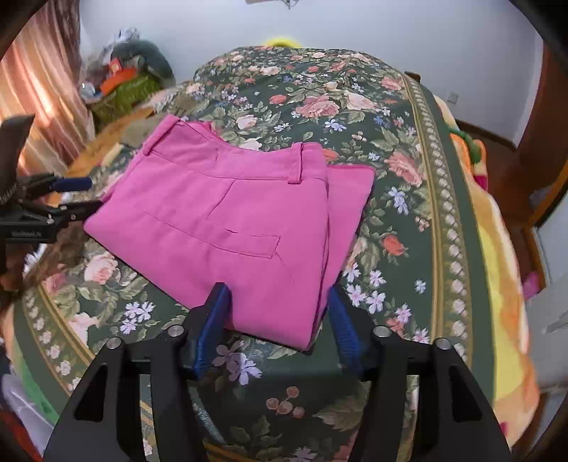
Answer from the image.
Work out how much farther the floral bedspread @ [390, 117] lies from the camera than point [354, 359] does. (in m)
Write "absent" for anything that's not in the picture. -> around 0.190m
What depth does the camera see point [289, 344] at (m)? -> around 0.107m
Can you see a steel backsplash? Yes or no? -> no
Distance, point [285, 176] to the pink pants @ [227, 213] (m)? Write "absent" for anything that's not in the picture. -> around 0.053m
